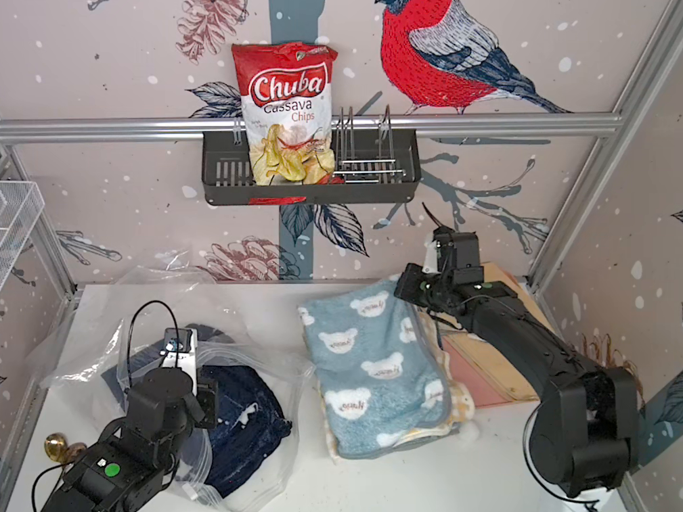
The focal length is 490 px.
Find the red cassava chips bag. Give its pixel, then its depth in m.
(284, 86), 0.831 m
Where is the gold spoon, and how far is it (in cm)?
(52, 444), 94.2 cm
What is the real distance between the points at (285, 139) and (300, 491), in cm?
62.7
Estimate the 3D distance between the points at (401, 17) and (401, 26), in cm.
1.5
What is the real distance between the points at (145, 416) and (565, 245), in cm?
106.9
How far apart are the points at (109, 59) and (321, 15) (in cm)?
38.3
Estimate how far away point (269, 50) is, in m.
0.83
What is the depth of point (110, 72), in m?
0.90
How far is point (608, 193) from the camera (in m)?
1.02
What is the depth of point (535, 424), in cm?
56.1
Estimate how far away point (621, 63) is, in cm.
88.4
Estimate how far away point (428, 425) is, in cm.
84.9
